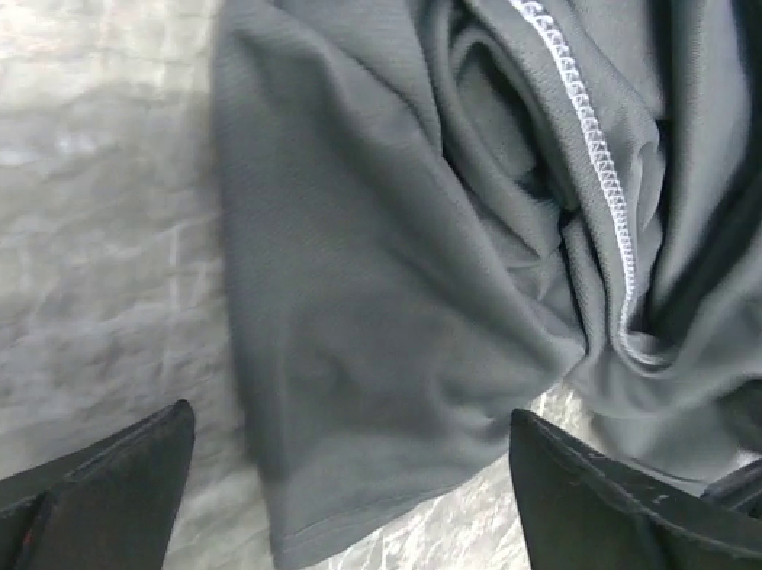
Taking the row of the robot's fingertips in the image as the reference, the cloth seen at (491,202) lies above it.
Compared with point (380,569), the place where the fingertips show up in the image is higher.
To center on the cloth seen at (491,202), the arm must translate right.
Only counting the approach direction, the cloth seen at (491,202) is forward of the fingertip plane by 0.043 m.
